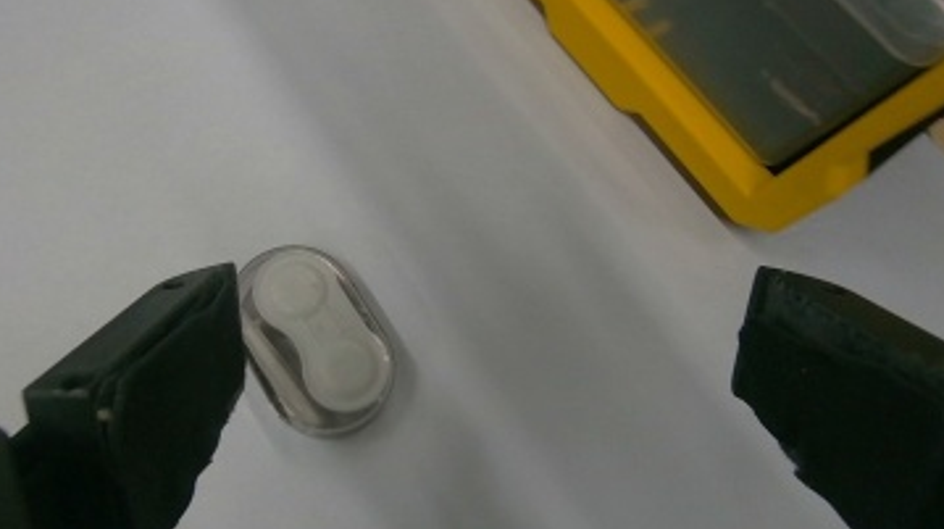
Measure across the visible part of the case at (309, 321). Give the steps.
True size ≈ 6.2 cm
Edges: (285, 247), (347, 432)
Apparent size = √((347 − 285)² + (432 − 247)²) = 195 px
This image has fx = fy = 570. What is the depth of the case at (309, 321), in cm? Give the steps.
Distance from the camera = focal length × true size / apparent size = 570 × 6.2 / 195 = 18.1 cm
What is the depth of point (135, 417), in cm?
6.3
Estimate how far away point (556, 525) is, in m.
0.19
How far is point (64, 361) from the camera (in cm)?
6.4
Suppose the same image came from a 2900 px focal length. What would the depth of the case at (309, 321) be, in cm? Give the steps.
Distance from the camera = focal length × true size / apparent size = 2900 × 6.2 / 195 = 92.2 cm
